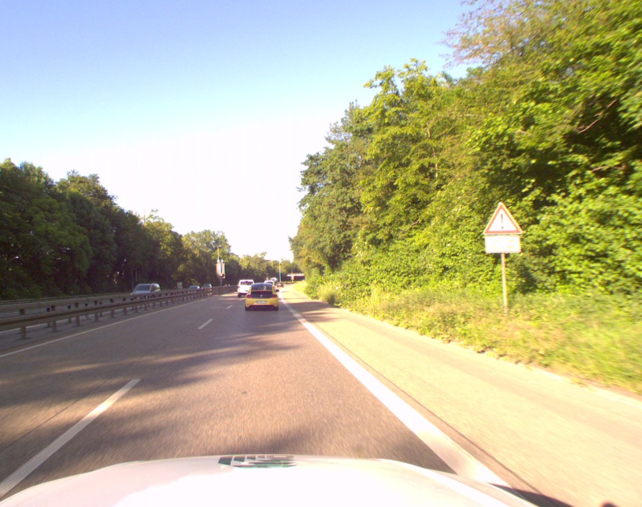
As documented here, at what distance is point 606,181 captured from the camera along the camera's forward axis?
541 inches

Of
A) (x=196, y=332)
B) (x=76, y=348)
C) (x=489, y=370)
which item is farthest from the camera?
(x=196, y=332)

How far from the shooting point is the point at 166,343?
35.7 ft

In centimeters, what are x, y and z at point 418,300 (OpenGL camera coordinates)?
(309, -156, -1598)

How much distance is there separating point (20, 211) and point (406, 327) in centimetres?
3828

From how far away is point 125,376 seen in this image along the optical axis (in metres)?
7.04

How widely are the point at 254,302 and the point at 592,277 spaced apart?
47.5 ft

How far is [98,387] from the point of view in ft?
20.5

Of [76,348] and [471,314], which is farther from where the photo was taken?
[471,314]

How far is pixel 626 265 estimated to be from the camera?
11.2m

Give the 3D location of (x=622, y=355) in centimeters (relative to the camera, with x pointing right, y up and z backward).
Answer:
(404, -142, -703)

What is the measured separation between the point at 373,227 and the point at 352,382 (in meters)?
24.9

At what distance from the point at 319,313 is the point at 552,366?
1379 cm

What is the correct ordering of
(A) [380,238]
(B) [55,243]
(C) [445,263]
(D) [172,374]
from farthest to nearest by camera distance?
(B) [55,243] → (A) [380,238] → (C) [445,263] → (D) [172,374]

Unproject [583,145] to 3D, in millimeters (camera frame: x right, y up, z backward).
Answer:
(6777, 2783, -13760)

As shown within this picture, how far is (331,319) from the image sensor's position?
18.1 metres

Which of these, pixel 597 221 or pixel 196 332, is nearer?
pixel 597 221

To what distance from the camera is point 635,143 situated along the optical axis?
1269cm

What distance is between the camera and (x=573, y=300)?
11.7m

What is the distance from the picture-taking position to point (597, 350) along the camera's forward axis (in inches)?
292

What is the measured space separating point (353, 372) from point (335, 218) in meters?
36.0

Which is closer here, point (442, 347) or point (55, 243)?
point (442, 347)

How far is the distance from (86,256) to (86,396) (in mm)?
50832
